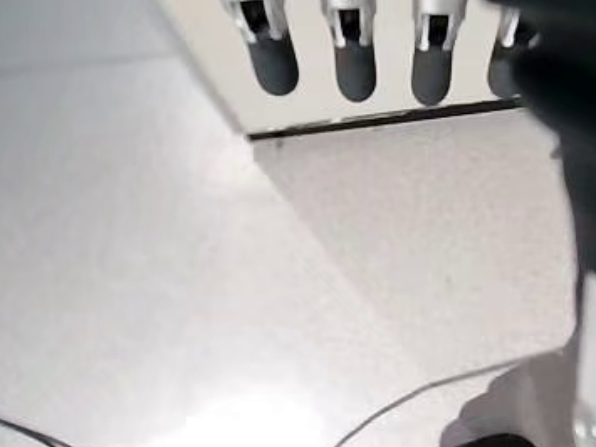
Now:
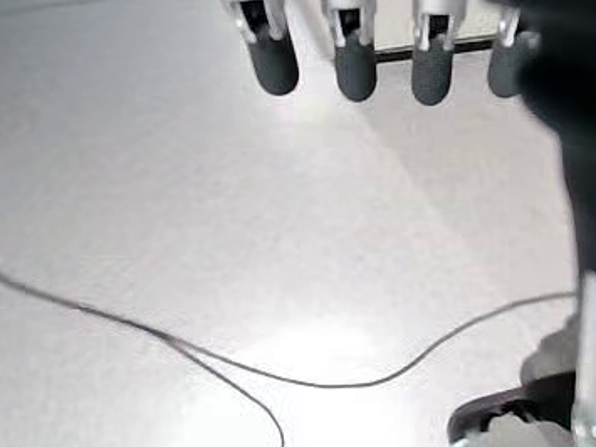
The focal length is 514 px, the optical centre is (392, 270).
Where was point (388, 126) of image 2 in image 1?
[302, 197]
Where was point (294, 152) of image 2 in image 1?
[203, 228]
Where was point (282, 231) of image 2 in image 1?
[191, 309]
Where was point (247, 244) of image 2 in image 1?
[153, 325]
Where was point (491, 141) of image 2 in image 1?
[398, 213]
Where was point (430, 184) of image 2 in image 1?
[341, 255]
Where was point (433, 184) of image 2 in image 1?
[344, 255]
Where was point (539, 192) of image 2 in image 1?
[446, 260]
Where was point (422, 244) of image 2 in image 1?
[334, 316]
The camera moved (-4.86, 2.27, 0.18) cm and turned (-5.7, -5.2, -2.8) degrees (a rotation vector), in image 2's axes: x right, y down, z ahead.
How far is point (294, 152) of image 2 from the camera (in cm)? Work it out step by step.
Match in image 1: (203, 228)
Lens distortion: small
Corrected for the turn = (203, 228) rotated by (5.7, 5.2, 2.8) degrees = (256, 170)
Shift in x = 256 − 294 = -38 px
Pixels from centre = 256 − 392 = -136 px
Depth = (focal length × move right − pixels from centre × move ahead) / shift = (514 × (-4.86) − (-136) × 0.18) / (-38) = (-2498.04 − (-24.48)) / (-38) = -2473.56 / (-38) = 65.1 cm
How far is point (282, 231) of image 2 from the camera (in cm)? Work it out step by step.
Match in image 1: (191, 309)
Lens distortion: small
Corrected for the turn = (191, 309) rotated by (5.7, 5.2, 2.8) degrees = (243, 249)
Shift in x = 243 − 282 = -39 px
Pixels from centre = 243 − 392 = -149 px
Depth = (focal length × move right − pixels from centre × move ahead) / shift = (514 × (-4.86) − (-149) × 0.18) / (-39) = (-2498.04 − (-26.82)) / (-39) = -2471.22 / (-39) = 63.4 cm
